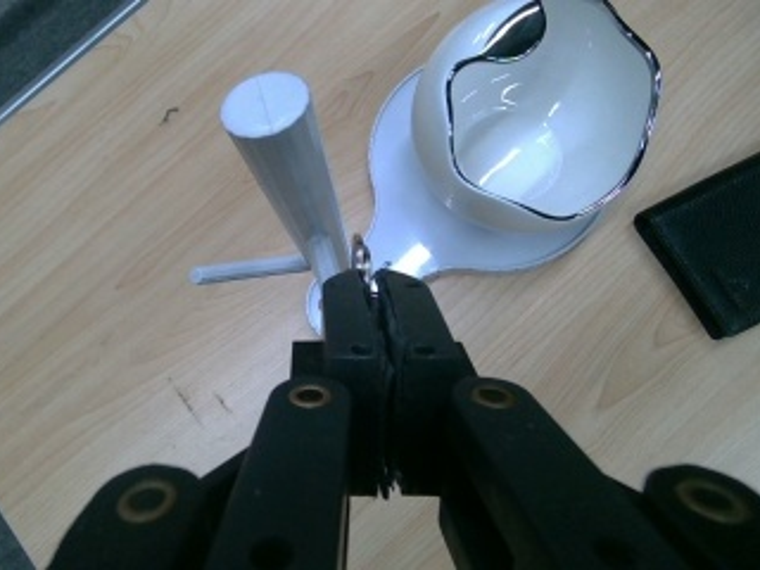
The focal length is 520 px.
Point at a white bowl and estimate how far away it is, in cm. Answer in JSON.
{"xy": [540, 79], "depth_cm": 34.2}
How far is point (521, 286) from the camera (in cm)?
35.0
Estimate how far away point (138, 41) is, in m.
0.426
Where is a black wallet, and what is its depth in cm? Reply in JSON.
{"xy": [732, 233], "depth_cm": 32.5}
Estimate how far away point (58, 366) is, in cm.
37.5
